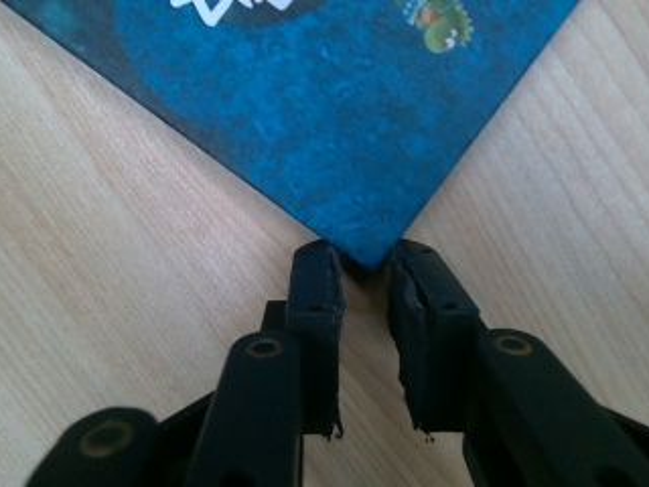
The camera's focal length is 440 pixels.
dist the book seen at (341, 112) to the point at (585, 224) (cm)?
Approximately 6.9 centimeters
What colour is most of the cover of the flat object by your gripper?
It is mostly blue.
Tell me the distance from the camera to the book seen at (341, 112). Measure in cm.
Approximately 8.5 centimeters
Could you estimate how far the point at (37, 425) is from the camera (cm)?
Approximately 11.7 centimeters
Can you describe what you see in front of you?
I see my gripper's two dark fingers at the corner of a flat, book-like object with a printed cover, which is lying on a light wood-grain surface.
